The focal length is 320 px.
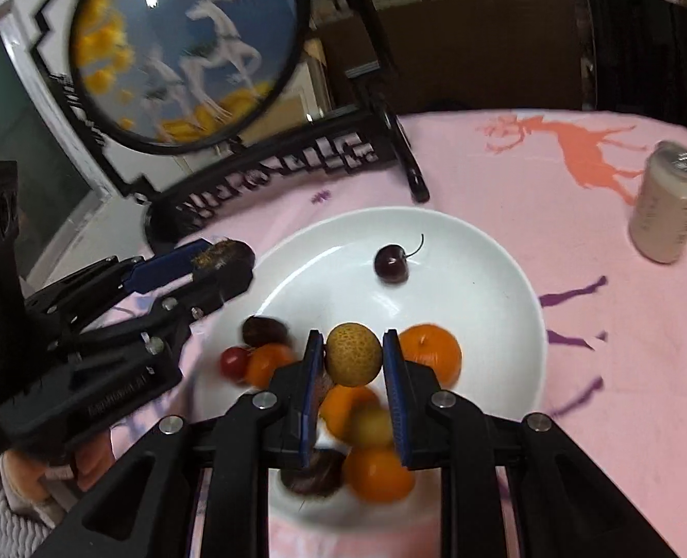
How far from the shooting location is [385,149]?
1.142 feet

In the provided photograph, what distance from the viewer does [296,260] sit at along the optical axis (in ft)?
0.958

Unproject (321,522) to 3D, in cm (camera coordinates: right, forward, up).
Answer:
(-1.4, 14.1, -13.9)

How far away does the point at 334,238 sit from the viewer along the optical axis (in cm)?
28.9

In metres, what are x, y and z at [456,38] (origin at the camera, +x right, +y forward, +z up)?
(0.321, 0.676, 0.689)

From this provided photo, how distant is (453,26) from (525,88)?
280 mm

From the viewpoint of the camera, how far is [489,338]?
196 millimetres

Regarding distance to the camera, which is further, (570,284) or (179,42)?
(179,42)

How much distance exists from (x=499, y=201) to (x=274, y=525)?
0.338 m

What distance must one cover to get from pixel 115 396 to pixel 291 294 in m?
0.209

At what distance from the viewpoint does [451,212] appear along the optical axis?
290 millimetres

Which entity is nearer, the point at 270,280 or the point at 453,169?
the point at 270,280

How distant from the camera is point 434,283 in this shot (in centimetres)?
24.0

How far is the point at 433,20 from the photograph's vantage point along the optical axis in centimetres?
65.9

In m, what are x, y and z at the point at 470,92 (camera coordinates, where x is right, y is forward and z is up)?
(0.387, 0.788, 0.564)

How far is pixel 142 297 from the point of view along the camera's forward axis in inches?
16.06

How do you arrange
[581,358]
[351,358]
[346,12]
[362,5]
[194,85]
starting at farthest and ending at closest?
[346,12] → [194,85] → [362,5] → [581,358] → [351,358]

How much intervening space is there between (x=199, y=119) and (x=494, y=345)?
0.371 meters

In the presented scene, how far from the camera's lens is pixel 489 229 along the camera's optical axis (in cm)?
25.9

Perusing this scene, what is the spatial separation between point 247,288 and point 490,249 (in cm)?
16.6

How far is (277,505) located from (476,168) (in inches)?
14.10

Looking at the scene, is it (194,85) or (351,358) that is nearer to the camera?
(351,358)

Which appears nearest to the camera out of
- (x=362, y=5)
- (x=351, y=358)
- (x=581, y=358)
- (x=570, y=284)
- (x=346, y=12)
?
(x=351, y=358)
